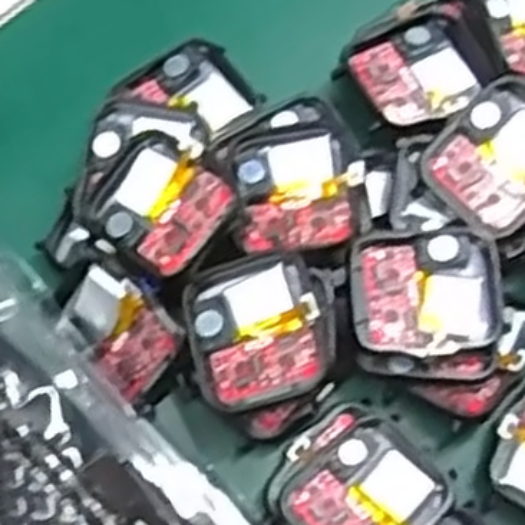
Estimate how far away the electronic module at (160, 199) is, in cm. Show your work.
Edge pixels: (207, 155), (120, 257)
True size ≈ 3.9 cm
Size in the image = √((207 − 120)² + (257 − 155)²) = 134 px
Focal length ≈ 1030 px
Depth = focal length × true size ÷ size in the image = 1030 × 3.9 ÷ 134 = 30.0 cm
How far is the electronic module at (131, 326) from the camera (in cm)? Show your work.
Edge pixels: (75, 275), (172, 386)
True size ≈ 4.3 cm
Size in the image = √((172 − 75)² + (386 − 275)²) = 147 px
Depth = focal length × true size ÷ size in the image = 1030 × 4.3 ÷ 147 = 30.1 cm
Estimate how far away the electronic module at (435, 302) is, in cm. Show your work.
Edge pixels: (349, 293), (503, 293)
True size ≈ 4.5 cm
Size in the image = 503 − 349 = 154 px
Depth = focal length × true size ÷ size in the image = 1030 × 4.5 ÷ 154 = 30.1 cm
